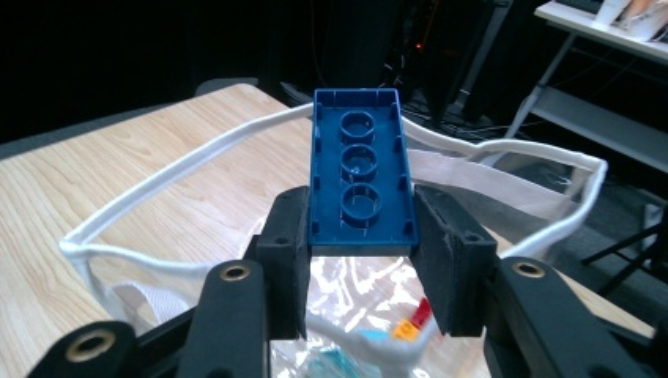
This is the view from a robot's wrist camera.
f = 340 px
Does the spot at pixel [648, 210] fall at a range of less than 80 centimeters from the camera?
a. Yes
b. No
b
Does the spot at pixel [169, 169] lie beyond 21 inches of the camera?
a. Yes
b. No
b
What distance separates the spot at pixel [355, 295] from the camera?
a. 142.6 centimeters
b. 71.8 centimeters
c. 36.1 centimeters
c
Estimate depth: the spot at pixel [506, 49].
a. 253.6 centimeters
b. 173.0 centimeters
b
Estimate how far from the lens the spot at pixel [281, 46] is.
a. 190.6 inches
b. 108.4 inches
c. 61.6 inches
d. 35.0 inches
c
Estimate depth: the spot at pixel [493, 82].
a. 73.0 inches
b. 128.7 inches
a
